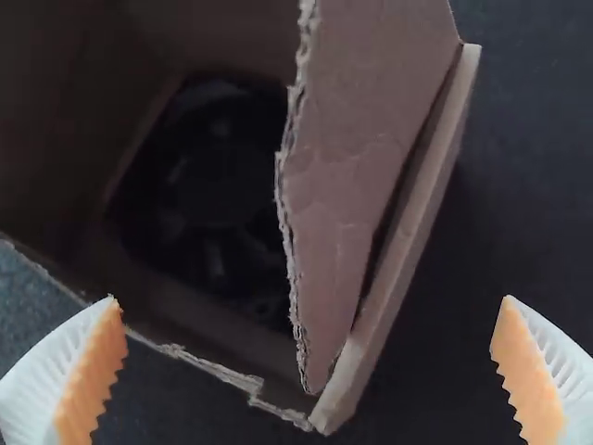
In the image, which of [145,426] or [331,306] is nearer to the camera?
[331,306]

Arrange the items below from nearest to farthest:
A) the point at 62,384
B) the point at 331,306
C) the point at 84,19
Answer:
1. the point at 62,384
2. the point at 331,306
3. the point at 84,19

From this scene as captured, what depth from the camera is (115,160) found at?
255mm

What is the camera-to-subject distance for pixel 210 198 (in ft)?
0.799

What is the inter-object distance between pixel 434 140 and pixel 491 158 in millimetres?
100

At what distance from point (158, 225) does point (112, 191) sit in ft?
0.123

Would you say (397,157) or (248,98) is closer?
(397,157)

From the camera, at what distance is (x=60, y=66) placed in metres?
0.196

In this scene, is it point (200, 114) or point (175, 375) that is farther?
point (200, 114)

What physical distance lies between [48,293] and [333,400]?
0.196 metres

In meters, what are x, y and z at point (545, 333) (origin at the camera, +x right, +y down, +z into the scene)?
(0.060, 0.025, 0.111)

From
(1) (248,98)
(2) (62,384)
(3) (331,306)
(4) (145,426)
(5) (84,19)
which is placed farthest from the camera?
(1) (248,98)

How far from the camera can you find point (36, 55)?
18.0 centimetres

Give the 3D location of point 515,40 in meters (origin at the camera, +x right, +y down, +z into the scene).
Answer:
(0.120, -0.110, 0.247)

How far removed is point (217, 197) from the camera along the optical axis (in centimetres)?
24.3

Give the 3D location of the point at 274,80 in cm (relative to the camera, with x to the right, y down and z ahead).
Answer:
(-1.4, -7.6, 24.4)

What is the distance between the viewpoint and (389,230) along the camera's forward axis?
13.9cm

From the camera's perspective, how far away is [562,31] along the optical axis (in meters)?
0.244

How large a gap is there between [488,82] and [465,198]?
2.73 inches

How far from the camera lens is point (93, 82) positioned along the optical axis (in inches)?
8.65

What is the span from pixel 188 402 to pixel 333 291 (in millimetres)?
135

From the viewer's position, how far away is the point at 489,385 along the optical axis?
0.655 ft

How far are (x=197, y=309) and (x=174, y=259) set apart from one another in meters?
0.027
